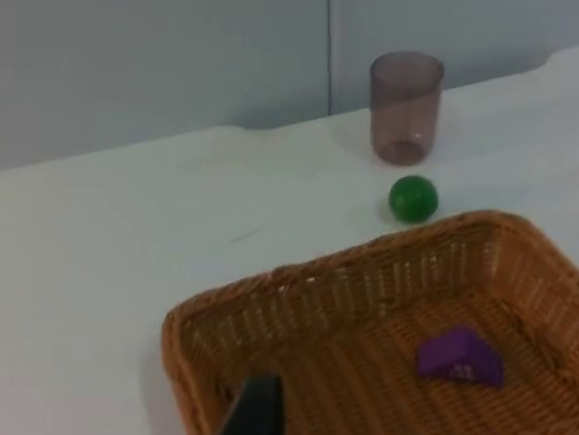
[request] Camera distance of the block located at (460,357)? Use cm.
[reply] Roughly 52cm.
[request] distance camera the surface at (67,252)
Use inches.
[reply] The depth is 27in.
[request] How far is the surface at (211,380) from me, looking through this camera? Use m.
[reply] It's 0.53m away.
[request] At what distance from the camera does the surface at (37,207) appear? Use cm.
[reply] 73cm, roughly.
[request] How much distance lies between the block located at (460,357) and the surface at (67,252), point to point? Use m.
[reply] ~0.37m
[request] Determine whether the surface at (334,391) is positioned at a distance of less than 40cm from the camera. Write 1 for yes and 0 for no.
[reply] 0
